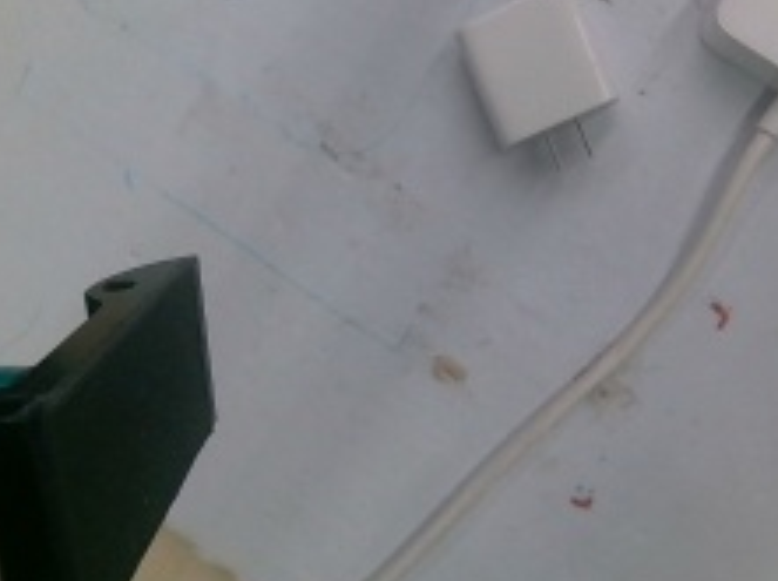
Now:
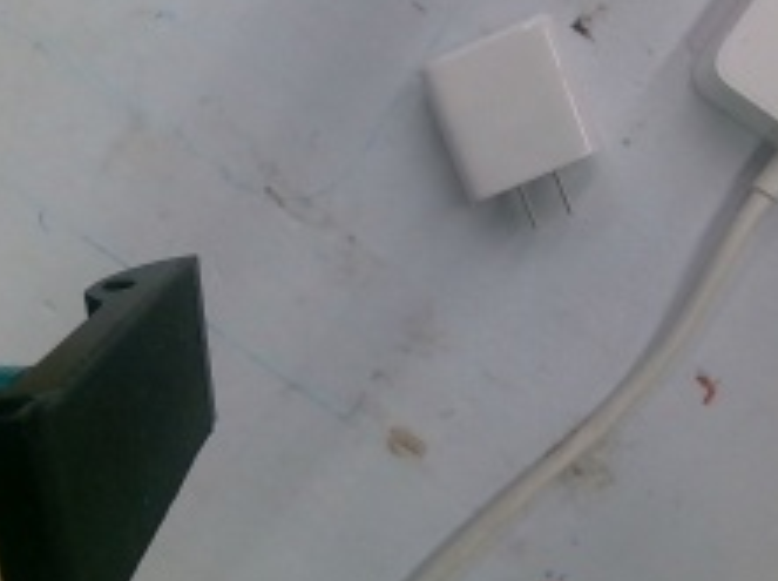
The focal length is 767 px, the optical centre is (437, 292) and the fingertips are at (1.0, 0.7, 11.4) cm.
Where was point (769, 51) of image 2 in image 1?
[766, 3]
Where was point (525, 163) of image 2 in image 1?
[549, 113]
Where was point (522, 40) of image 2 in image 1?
[546, 3]
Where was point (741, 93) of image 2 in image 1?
[743, 43]
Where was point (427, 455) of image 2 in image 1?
[467, 381]
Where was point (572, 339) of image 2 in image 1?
[596, 272]
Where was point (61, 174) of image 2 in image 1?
[144, 137]
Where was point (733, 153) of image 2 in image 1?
[740, 98]
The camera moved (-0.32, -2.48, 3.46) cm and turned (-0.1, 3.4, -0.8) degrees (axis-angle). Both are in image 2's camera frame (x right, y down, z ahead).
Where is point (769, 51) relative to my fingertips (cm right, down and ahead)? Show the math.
Match in image 1: (766, 3)
Lens distortion: small
Without the rotation = (766, 3) rotated by (0.1, -3.4, 0.8) degrees = (717, 12)
Shift in x = 717 - 769 = -52 px
Pixels from centre = 717 - 437 = 280 px
Depth = (focal length · move right - pixels from centre · move ahead) / shift = (767 · (-0.32) - 280 · 3.46) / (-52) = (-245.44 - 968.8) / (-52) = -1214.24 / (-52) = 23.4 cm
Right of the camera = (x - centre x) · depth / focal length = (769 - 437) · 23.4 / 767 = 10.1 cm
Down from the camera = (y - centre y) · depth / focal length = (51 - 292) · 23.4 / 767 = -7.4 cm
From the fingertips = (right, down, depth) - fingertips = (10.1, -7.4, 23.4) - (1.0, 0.7, 11.4) = (9.1, -8.1, 12.0) cm
Between the fingers? no
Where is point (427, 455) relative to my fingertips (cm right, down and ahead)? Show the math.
Match in image 1: (467, 381)
Lens distortion: small
Without the rotation = (467, 381) rotated by (0.1, -3.4, 0.8) degrees = (420, 380)
Shift in y = 380 - 455 = -75 px
Pixels from centre = 380 - 292 = 88 px
Depth = (focal length · move down - pixels from centre · move ahead) / shift = (767 · (-2.48) - 88 · 3.46) / (-75) = (-1902.16 - 304.48) / (-75) = -2206.64 / (-75) = 29.4 cm
Right of the camera = (x - centre x) · depth / focal length = (427 - 437) · 29.4 / 767 = -0.4 cm
Down from the camera = (y - centre y) · depth / focal length = (455 - 292) · 29.4 / 767 = 6.2 cm
From the fingertips = (right, down, depth) - fingertips = (-0.4, 6.2, 29.4) - (1.0, 0.7, 11.4) = (-1.4, 5.5, 18.0) cm
Between the fingers? no
